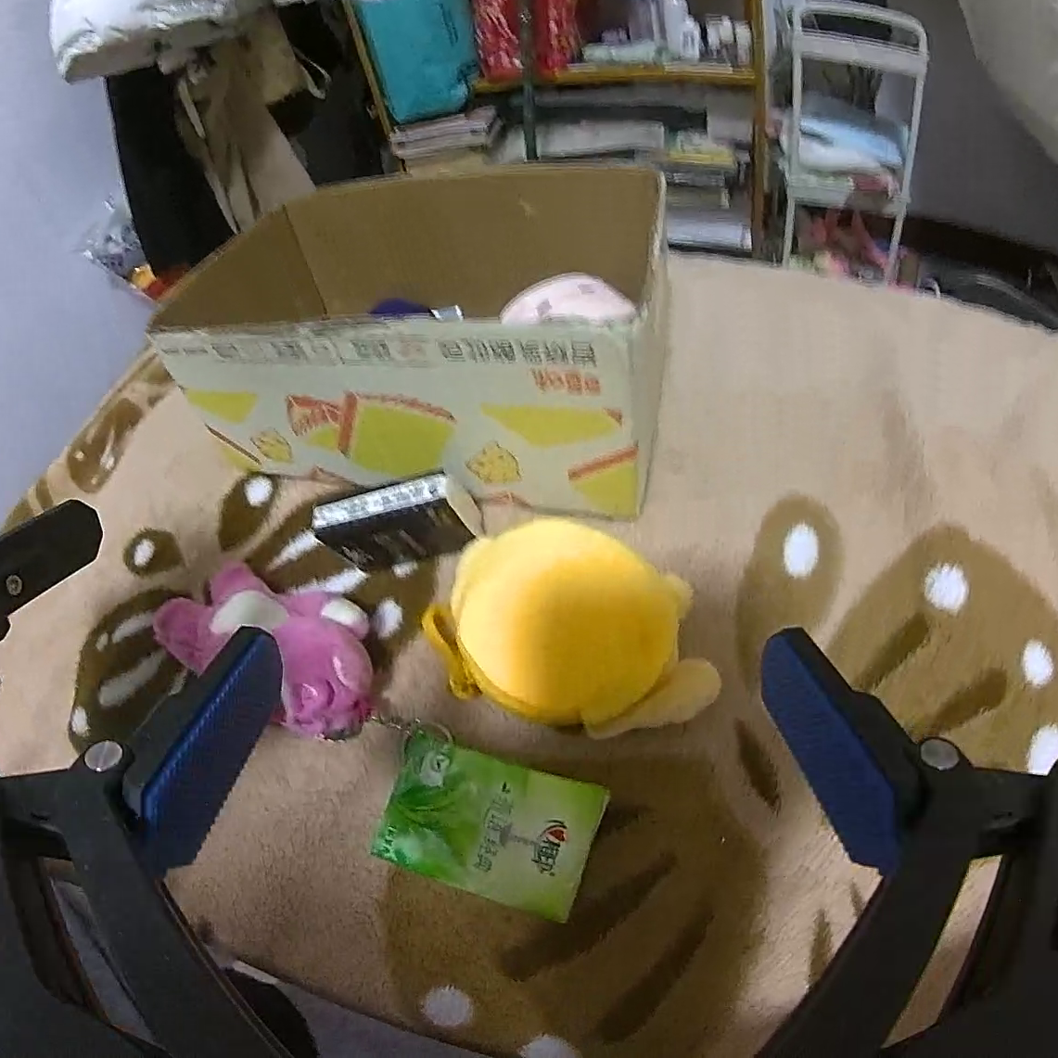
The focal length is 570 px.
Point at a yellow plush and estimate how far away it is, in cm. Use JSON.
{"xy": [562, 624], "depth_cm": 19.8}
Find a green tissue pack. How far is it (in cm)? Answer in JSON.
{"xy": [485, 825], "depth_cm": 16.8}
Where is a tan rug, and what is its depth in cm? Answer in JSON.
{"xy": [959, 570], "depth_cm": 20.7}
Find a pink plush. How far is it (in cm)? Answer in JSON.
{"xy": [320, 629], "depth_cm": 21.1}
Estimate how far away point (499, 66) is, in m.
0.795
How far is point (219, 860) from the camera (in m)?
0.189
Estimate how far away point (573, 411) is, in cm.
21.3
